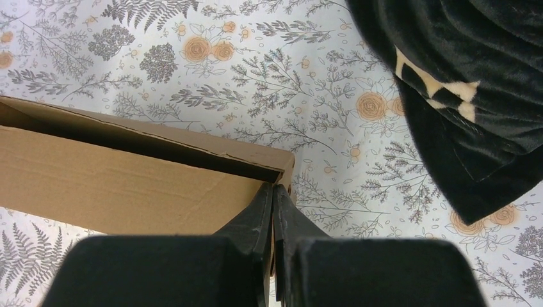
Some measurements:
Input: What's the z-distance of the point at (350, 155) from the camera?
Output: about 14.3in
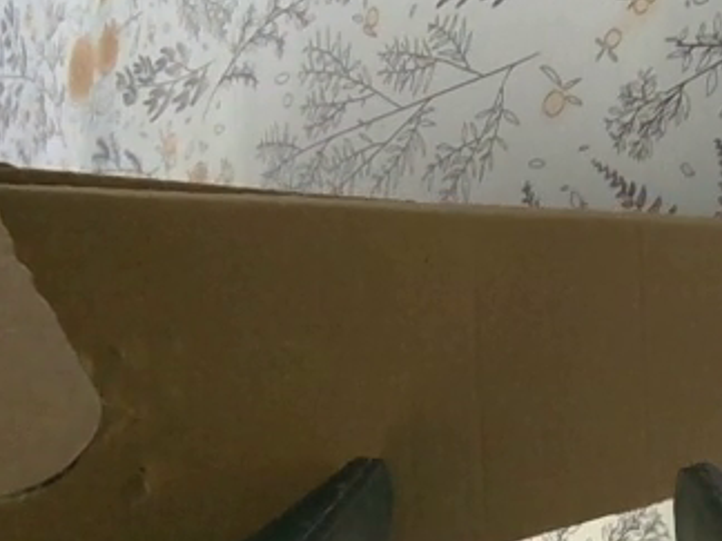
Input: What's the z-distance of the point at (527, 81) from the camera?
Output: about 12.2in
